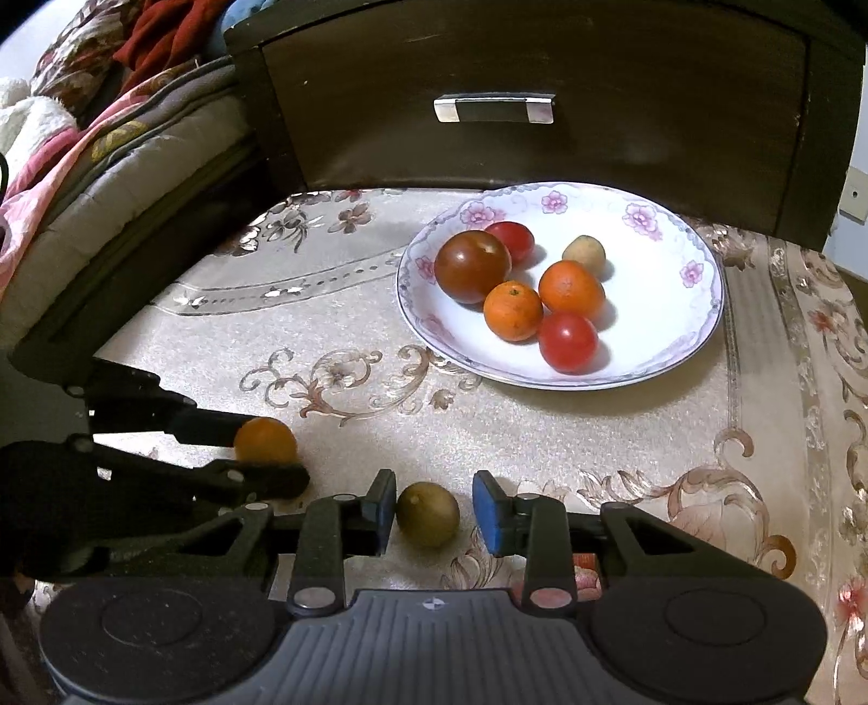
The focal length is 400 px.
Compared to the white floral plate at (661, 280), does the brownish-green round fruit at (426, 512) lie to the left or the right in this wrist-camera image?
Answer: left
The orange at (514, 307): which way does the white floral plate at (661, 280) have to move to get there, right or left?
Answer: left
Which way across the photo must the white floral plate at (661, 280) be dragged so that it reaches the large dark tomato at (471, 263)? Answer right or left.
Answer: left
To place the large dark tomato at (471, 263) at the brownish-green round fruit at (426, 512), would a person move it down or up in the picture?
Answer: down
